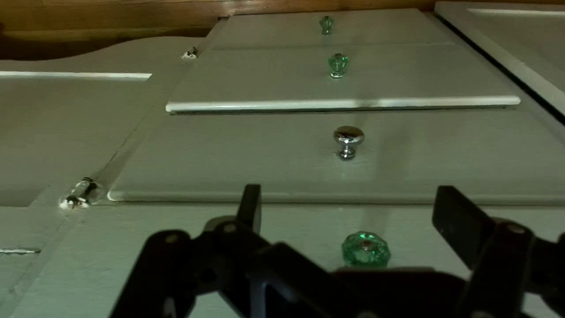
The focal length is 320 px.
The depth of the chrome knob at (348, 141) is 316 mm.
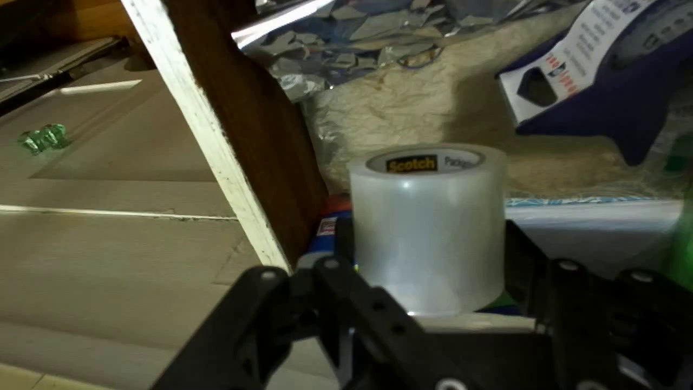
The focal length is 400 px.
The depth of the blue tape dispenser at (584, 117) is 167 mm.
